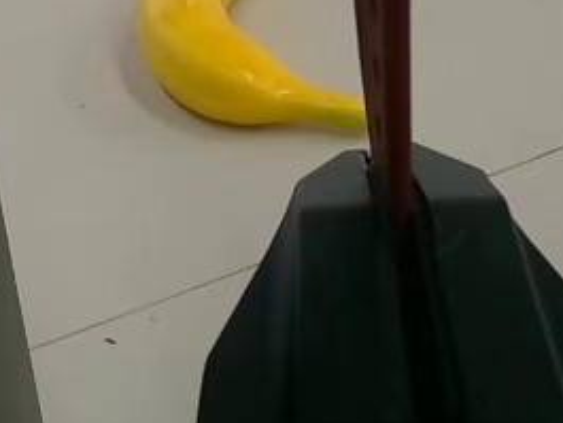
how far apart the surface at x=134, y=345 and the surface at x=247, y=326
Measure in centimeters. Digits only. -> 15.9
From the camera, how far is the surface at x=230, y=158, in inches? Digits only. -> 11.3
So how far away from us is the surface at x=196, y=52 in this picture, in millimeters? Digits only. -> 290
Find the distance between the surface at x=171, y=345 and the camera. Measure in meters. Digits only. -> 0.223
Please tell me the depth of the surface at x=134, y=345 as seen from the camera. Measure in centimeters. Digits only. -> 22.4
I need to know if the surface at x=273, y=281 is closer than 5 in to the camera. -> yes
